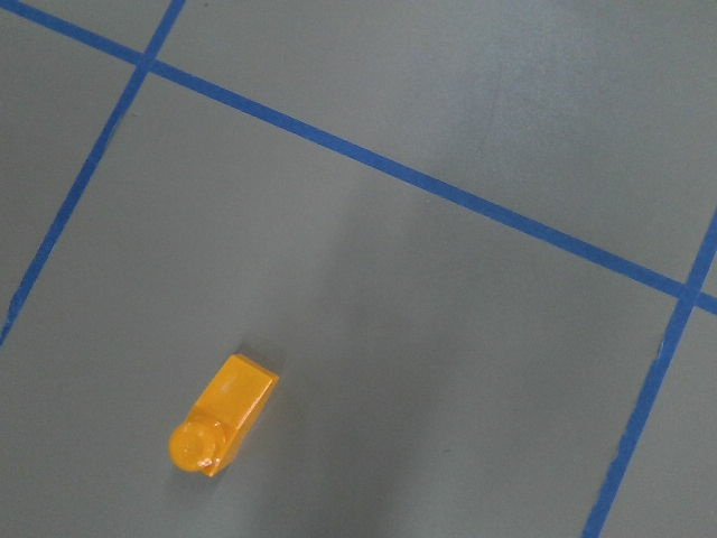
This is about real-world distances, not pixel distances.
pixel <472, 35> ↔ pixel <646, 207> distance	16.6 cm
pixel <612, 388> depth estimate	32.5 cm
line length pixel <557, 241> to pixel <612, 388>	9.8 cm
viewer distance to pixel <392, 213>	34.8 cm
camera-to-pixel <472, 35> distance	36.0 cm
